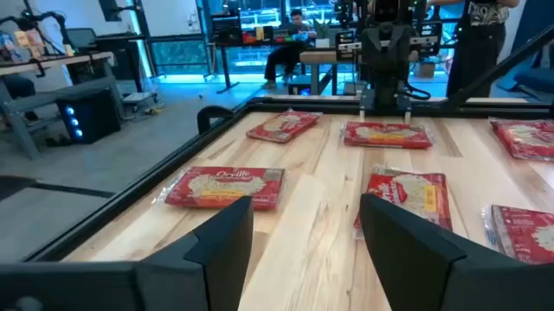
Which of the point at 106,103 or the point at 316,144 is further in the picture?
the point at 106,103

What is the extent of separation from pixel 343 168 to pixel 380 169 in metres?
0.063

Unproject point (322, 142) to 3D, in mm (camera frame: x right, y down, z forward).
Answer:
(90, -31, 592)

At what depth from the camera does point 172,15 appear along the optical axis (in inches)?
174.54

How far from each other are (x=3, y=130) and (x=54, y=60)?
1500 mm

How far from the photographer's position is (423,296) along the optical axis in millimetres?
67

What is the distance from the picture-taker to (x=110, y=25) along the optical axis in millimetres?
3982

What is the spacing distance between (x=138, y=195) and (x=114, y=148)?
9.031 ft

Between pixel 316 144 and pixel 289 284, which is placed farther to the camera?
pixel 316 144

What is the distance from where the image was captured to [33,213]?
1.842m

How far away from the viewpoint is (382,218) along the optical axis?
0.086 meters

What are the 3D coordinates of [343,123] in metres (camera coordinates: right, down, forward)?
(0.159, -0.086, 0.700)

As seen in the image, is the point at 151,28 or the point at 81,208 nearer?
the point at 81,208

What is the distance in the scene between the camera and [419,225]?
7.6 centimetres

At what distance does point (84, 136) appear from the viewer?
293.1 cm

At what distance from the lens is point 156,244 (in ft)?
1.123

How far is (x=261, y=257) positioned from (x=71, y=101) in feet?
10.826
